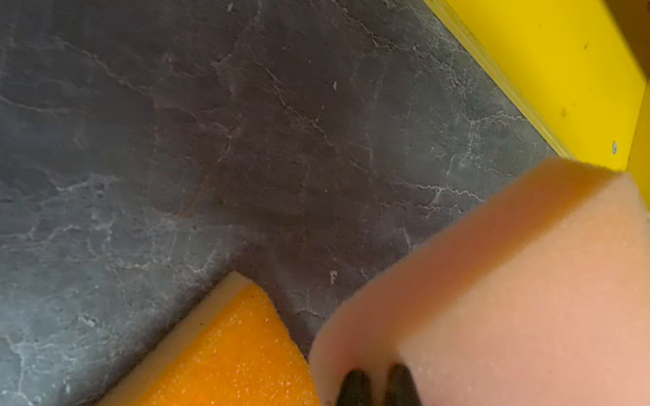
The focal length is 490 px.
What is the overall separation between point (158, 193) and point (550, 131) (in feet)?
0.817

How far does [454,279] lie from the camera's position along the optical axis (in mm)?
99

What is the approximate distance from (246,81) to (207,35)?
2.2cm

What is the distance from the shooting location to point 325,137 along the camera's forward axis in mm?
216

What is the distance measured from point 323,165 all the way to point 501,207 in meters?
0.115

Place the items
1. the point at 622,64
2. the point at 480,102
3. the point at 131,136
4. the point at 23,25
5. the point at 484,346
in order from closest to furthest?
1. the point at 484,346
2. the point at 23,25
3. the point at 131,136
4. the point at 480,102
5. the point at 622,64

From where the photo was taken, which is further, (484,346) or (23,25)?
(23,25)

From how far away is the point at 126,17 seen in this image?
0.528 feet

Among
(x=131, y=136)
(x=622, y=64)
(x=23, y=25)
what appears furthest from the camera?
(x=622, y=64)

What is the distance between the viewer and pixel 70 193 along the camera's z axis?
0.534ft

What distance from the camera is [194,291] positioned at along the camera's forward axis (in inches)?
7.58

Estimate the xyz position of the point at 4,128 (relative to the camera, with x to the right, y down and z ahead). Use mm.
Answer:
(-90, -21, 149)

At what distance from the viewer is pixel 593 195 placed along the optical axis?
0.326ft

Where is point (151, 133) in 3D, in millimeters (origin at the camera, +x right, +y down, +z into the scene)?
(-58, -23, 173)

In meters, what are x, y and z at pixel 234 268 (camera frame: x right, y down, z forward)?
(-0.033, 0.022, 0.200)

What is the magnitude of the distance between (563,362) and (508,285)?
0.022m

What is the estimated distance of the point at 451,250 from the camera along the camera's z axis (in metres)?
0.108

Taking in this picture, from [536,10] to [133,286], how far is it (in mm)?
255

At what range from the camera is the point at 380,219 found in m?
0.243

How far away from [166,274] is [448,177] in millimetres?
153

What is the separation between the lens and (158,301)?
0.609ft

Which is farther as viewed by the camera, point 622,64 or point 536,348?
point 622,64
